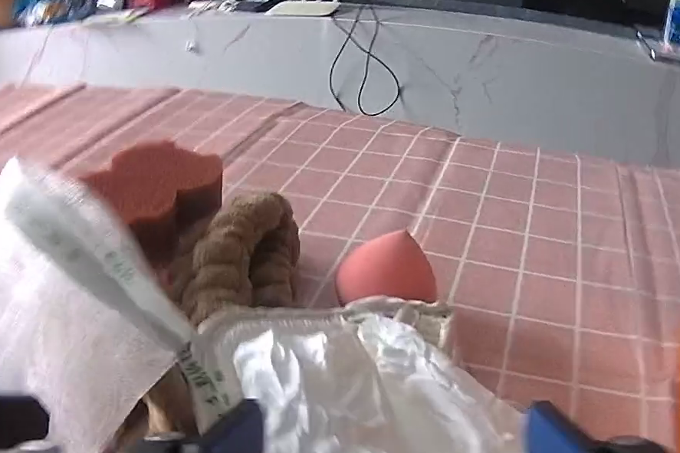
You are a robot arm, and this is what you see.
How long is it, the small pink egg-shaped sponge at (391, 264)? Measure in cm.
5.0 cm
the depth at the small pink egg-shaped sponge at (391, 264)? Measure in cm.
29.8 cm
